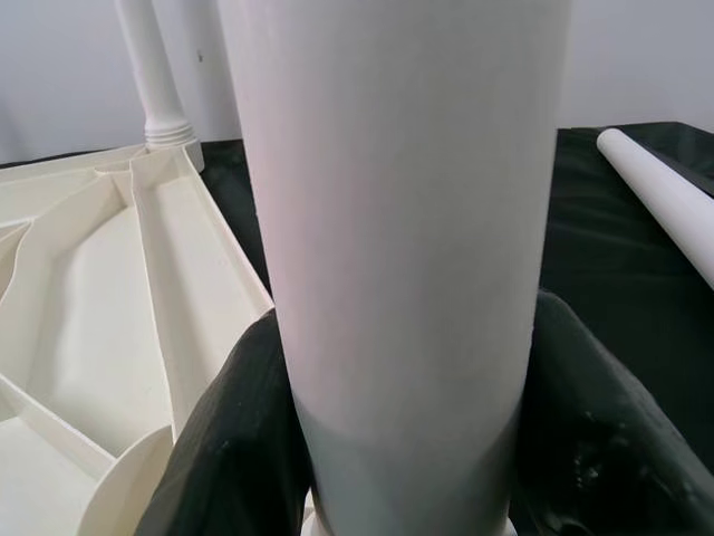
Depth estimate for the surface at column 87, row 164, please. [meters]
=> Around 0.432 m.
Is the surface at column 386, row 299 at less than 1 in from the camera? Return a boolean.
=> False
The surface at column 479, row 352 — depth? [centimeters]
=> Around 5.3 cm.
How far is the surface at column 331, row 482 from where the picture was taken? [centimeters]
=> Around 6.3 cm.
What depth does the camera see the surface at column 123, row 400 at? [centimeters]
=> Around 19.9 cm.
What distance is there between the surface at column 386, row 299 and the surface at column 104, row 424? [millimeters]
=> Around 185 mm.
